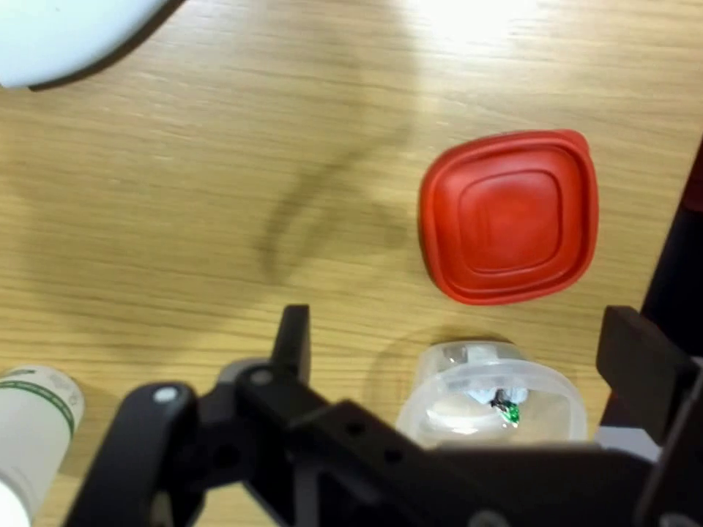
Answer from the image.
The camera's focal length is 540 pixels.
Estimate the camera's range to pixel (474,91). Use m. 0.322 m
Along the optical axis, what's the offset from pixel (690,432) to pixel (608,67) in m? 0.229 m
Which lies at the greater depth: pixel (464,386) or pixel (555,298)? pixel (555,298)
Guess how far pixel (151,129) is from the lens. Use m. 0.325 m
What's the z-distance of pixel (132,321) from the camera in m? 0.375 m
